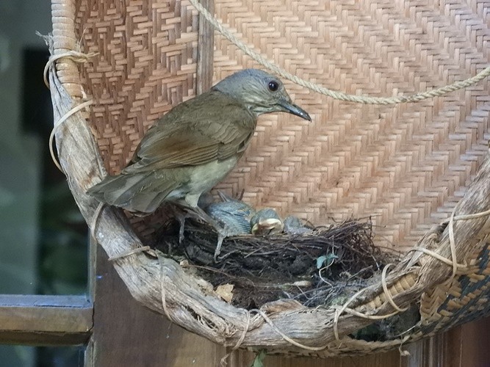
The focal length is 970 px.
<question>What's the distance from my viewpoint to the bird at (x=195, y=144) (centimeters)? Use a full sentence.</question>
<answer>Along the camera's viewing axis, the bird at (x=195, y=144) is 53.7 cm out.</answer>
